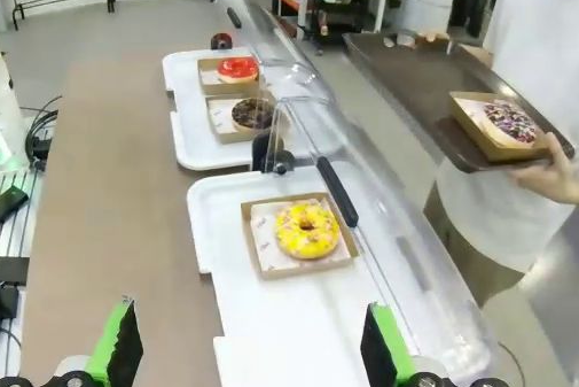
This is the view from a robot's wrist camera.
Prompt: Exceeds 150 mm in width: the donut at x=306, y=230?
Response: No

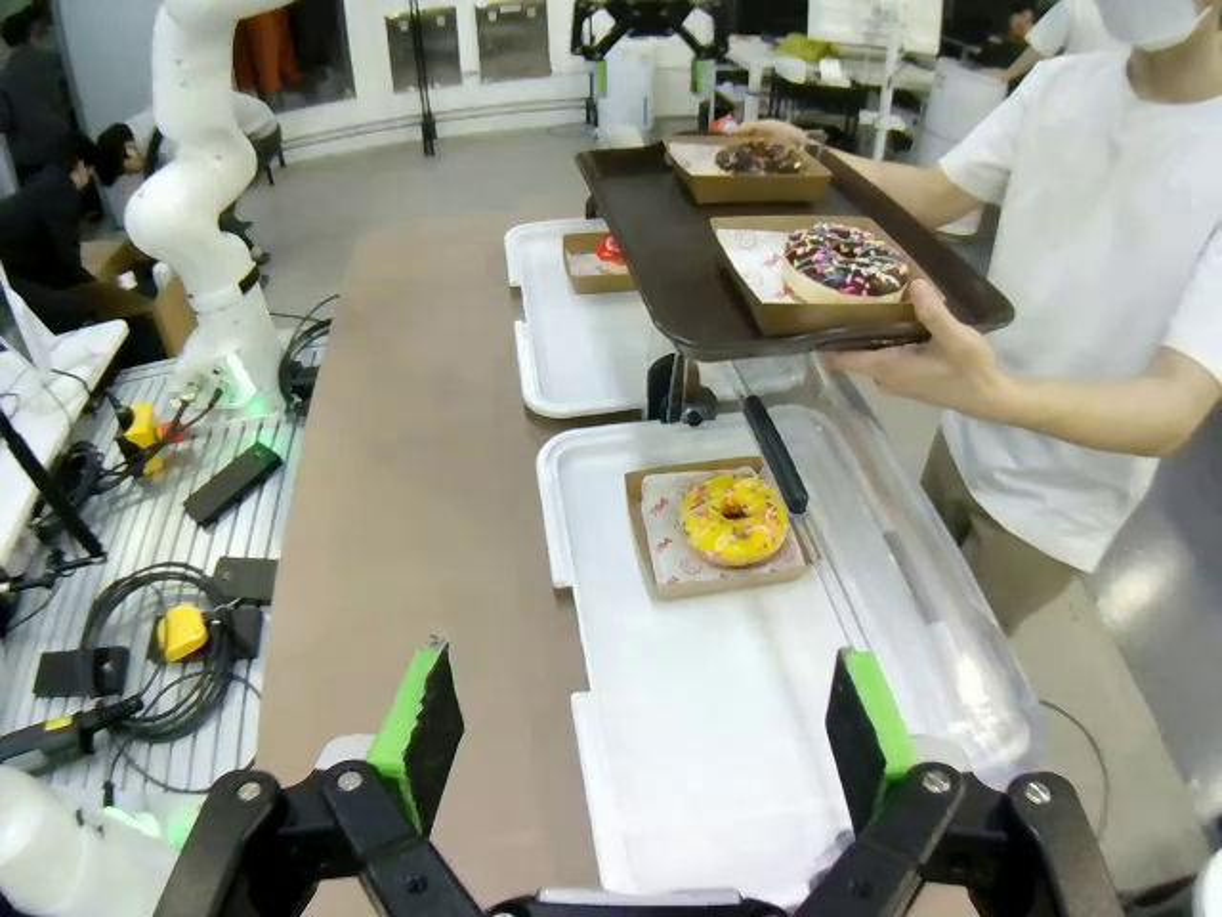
Prompt: Exceeds 200 mm in width: the yellow donut at x=732, y=516?
Response: No

